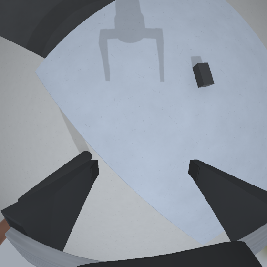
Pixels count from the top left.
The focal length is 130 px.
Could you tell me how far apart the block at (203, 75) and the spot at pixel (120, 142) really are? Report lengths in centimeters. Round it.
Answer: Approximately 22 cm.
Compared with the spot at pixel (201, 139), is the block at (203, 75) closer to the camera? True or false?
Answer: True
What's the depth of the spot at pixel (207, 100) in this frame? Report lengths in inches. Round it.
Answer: About 9 in from the camera.
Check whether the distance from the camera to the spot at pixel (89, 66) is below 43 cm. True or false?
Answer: True
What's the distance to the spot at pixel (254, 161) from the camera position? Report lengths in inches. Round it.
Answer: That's 10 in.
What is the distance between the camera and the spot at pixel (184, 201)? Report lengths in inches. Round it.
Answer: Roughly 11 in from the viewpoint.
